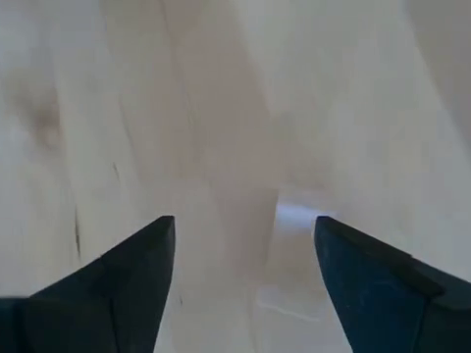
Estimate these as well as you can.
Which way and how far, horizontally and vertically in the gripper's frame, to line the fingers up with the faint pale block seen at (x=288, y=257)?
3.0 cm right, 5.1 cm down
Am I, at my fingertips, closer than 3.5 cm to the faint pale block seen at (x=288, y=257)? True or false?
False
